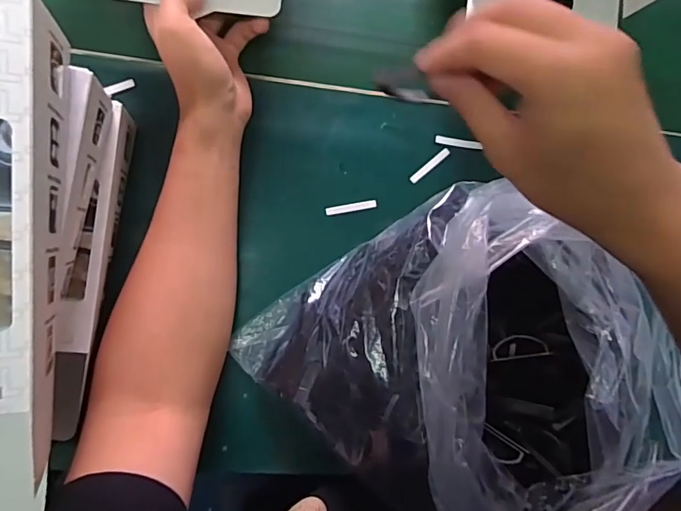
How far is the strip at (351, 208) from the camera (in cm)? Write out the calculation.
Edges: (325, 212), (377, 203)
Actual size ≈ 4.7 cm
Size in the image = √((377 − 325)² + (212 − 203)²) = 53 px
Focal length ≈ 480 px
Depth = focal length × actual size ÷ size in the image = 480 × 4.7 ÷ 53 = 42.6 cm
